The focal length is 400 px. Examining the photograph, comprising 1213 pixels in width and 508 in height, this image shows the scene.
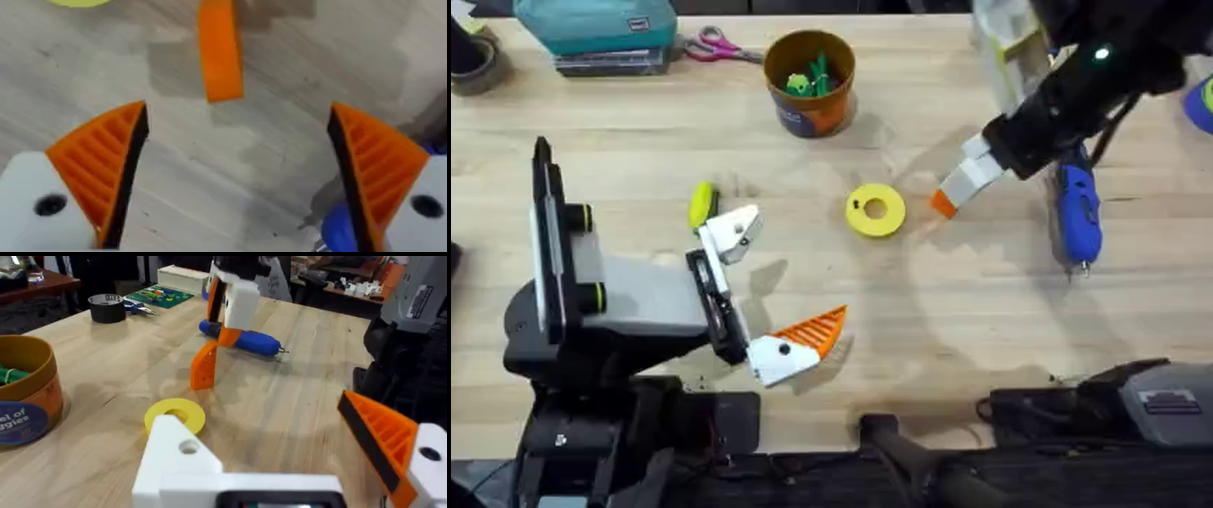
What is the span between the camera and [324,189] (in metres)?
0.347

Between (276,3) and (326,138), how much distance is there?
118 millimetres

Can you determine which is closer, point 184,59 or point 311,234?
point 184,59

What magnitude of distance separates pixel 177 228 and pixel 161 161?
0.076 meters

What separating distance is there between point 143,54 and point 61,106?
0.269 feet

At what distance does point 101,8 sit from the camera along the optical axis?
0.273 m

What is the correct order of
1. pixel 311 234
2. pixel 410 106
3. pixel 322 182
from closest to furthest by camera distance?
pixel 410 106 < pixel 322 182 < pixel 311 234

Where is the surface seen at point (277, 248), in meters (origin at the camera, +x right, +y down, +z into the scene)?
(0.051, 0.116, 0.385)

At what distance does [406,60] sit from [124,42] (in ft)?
0.674

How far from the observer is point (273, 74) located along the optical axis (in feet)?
0.964

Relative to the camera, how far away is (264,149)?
0.328 metres

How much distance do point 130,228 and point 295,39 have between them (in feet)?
0.757

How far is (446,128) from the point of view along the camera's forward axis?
0.290 metres

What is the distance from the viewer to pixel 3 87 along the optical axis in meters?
0.307

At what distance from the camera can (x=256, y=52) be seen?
0.936 feet

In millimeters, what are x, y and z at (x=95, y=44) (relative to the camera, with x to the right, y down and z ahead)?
(-93, -59, 286)

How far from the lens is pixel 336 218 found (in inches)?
12.68

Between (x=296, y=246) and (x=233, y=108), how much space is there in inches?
6.26

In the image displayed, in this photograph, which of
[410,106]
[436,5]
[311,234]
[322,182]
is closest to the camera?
[436,5]

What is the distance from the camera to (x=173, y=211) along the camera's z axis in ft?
1.197

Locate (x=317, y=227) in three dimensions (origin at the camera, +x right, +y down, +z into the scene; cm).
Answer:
(8.6, 9.3, 36.9)

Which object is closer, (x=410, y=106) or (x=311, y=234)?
(x=410, y=106)

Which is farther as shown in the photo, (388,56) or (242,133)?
(242,133)
